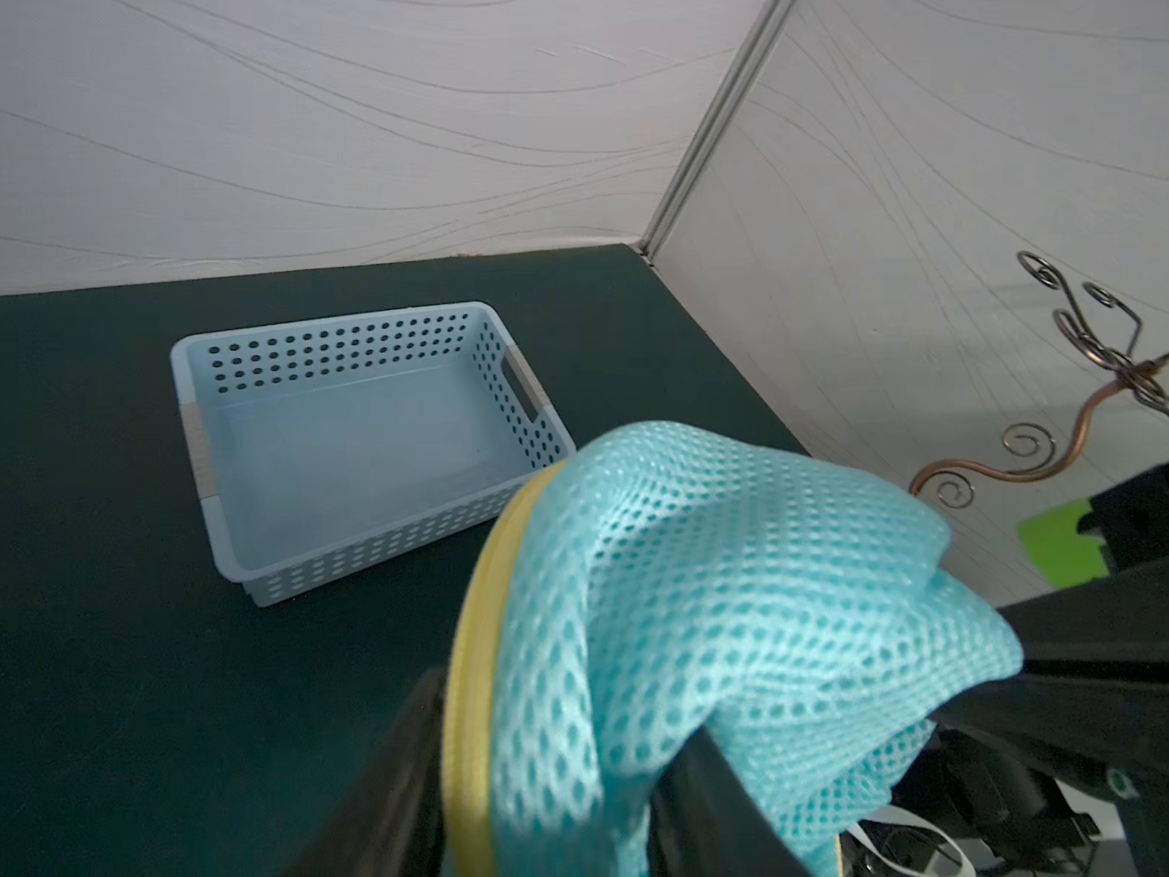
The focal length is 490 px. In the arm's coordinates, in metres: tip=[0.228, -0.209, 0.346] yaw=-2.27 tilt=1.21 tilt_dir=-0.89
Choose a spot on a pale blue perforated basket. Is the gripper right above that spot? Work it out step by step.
Pale blue perforated basket: pixel (350, 425)
Where the gripper would land: (549, 702)
Gap right in the image: about -0.052 m
Gap up in the image: about 0.284 m
Image right, in the arm's axes = (cos(yaw), sin(yaw)) = (cos(-2.27), sin(-2.27)) = (-0.644, -0.765)
Image up, in the arm's axes = (-sin(yaw), cos(yaw)) = (0.765, -0.644)
Move = gap right * image right + gap up * image up = -0.052 * (-0.644, -0.765) + 0.284 * (0.765, -0.644) = (0.251, -0.143) m
Target = tip + move = (0.228, -0.209) + (0.251, -0.143) = (0.479, -0.352) m
Length of the move = sqrt(0.251^2 + (-0.143)^2) = 0.289 m
Lined up (within 0.02 m)? 0.289 >= 0.02, so no
